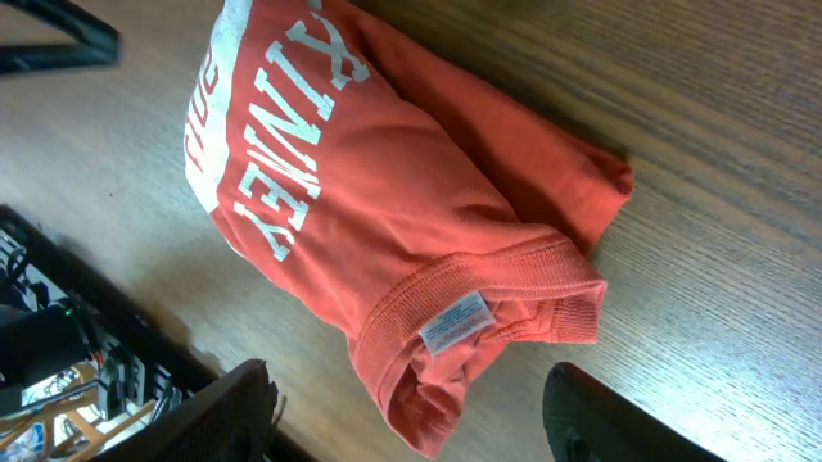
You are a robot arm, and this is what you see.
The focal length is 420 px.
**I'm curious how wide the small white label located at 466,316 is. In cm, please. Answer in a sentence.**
I'd estimate 1.5 centimetres.

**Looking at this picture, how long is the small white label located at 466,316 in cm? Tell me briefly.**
Looks like 3.2 centimetres.

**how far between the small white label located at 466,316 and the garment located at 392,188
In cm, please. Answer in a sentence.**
I get 6.8 centimetres.

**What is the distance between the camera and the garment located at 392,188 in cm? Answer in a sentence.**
I'd estimate 17.3 centimetres.

